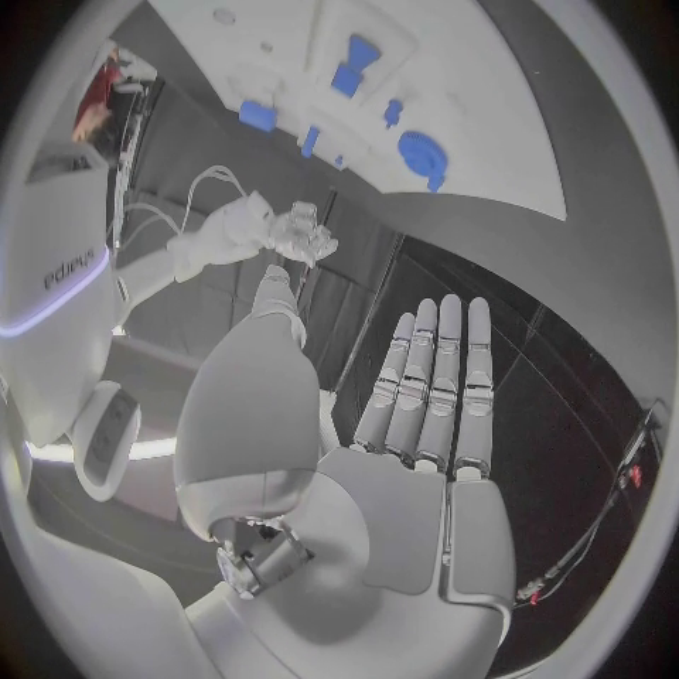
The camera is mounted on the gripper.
Operator: Give me the depth of the point at column 385, row 238.
Robot: ~50.7 inches
Operator: Is it the point at column 512, row 314 or the point at column 317, row 362 that's farther from the camera?
Robot: The point at column 317, row 362
Operator: For this image, is the point at column 224, row 304 less than 30 inches away from the camera? Reply YES or NO.
Robot: NO
Operator: How far away from the viewer does the point at column 266, row 163 sit?
Robot: ~34.2 inches
Operator: please estimate depth for the point at column 272, row 161
Robot: ~34.5 inches
